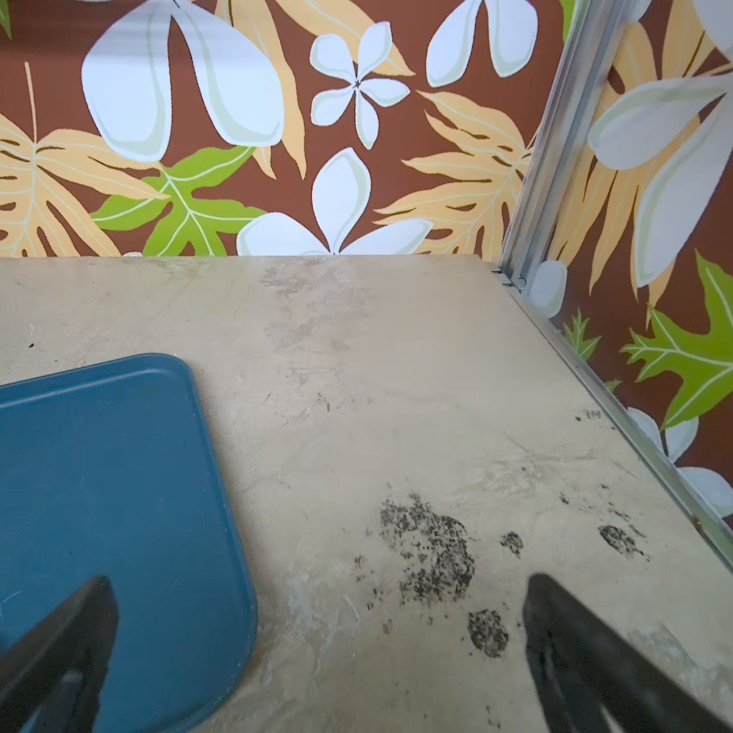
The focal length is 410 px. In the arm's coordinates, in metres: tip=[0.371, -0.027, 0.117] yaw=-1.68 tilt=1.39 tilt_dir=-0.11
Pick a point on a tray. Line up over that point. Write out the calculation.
Tray: pixel (52, 444)
Where the gripper would land: below the picture
Gap right in the picture ≈ -0.165 m
Gap up in the picture ≈ 0.129 m
Picture right, in the arm's axes = (cos(yaw), sin(yaw)) = (cos(-1.68), sin(-1.68)) = (-0.109, -0.994)
Picture up, in the arm's axes = (-sin(yaw), cos(yaw)) = (0.994, -0.109)
Move = gap right × picture right + gap up × picture up = -0.165 × (-0.109, -0.994) + 0.129 × (0.994, -0.109) = (0.146, 0.150) m
Target = tip + move = (0.371, -0.027) + (0.146, 0.150) = (0.517, 0.123) m
Distance to move = √(0.146² + 0.150²) = 0.209 m
Lined up before the move (within 0.02 m)? 0.209 ≥ 0.02, so no
